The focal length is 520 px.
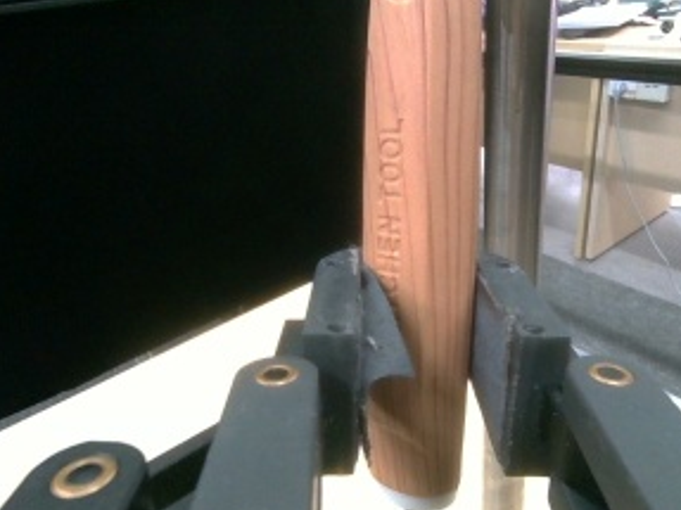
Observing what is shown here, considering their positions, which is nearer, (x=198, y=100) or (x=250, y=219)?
(x=198, y=100)

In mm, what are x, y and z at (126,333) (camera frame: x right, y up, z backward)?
(-276, -102, -681)

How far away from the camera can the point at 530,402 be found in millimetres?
77

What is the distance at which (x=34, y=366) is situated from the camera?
0.63m

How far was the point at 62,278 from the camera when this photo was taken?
24.22 inches

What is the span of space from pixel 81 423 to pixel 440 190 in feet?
1.89

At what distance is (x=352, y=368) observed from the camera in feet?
0.25

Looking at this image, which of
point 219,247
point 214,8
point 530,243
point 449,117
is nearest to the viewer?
point 449,117

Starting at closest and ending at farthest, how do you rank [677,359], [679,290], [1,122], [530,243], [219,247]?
[530,243]
[1,122]
[219,247]
[677,359]
[679,290]

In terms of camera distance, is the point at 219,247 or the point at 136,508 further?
the point at 219,247

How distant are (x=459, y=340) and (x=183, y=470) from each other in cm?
5.2

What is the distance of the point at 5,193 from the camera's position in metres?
0.55

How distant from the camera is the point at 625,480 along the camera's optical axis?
5.3cm

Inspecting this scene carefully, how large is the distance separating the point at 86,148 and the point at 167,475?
59.9cm

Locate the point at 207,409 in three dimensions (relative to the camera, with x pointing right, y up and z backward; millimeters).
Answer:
(-137, -160, -539)

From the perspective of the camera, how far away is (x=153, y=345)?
0.70 meters

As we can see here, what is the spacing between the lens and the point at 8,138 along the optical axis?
53.9cm

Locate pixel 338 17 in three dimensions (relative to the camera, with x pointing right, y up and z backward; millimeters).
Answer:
(-2, 323, -701)

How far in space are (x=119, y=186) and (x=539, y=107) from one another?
569 millimetres

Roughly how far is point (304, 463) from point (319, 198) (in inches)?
28.94

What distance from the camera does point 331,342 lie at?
0.247 feet

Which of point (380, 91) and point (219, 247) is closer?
point (380, 91)

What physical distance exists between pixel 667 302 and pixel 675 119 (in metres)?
0.63
